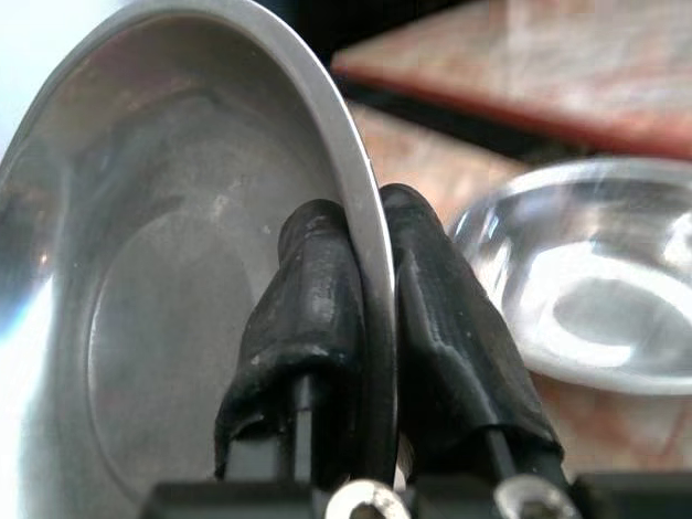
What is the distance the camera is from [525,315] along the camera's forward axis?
0.224m

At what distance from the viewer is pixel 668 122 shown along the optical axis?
33.5 centimetres

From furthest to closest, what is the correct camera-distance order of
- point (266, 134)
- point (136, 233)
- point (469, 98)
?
point (469, 98) → point (136, 233) → point (266, 134)

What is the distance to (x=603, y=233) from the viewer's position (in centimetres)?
23.6

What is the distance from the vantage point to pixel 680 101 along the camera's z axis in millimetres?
361

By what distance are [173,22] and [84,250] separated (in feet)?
0.322

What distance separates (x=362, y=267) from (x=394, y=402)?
0.020 meters

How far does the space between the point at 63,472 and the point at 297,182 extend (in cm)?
13.5

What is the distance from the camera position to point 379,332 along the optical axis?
0.065 meters

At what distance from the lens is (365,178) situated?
0.234 feet

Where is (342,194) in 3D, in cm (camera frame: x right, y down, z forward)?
(-0.1, -1.1, 7.4)

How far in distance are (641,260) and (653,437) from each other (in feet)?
0.293

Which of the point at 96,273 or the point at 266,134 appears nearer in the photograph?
the point at 266,134

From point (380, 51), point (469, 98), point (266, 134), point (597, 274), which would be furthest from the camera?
point (380, 51)

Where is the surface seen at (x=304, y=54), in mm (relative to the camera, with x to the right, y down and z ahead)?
(-8, -39, 83)

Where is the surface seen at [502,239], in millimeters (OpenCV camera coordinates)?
(90, -12, 253)

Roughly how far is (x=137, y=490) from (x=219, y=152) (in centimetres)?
10.7

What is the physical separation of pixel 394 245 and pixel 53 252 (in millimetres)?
160

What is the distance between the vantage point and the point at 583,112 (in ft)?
1.273

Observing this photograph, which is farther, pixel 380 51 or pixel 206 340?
pixel 380 51

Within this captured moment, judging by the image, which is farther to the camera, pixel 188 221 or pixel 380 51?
pixel 380 51

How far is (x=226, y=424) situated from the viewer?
0.216ft

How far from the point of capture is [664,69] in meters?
0.427
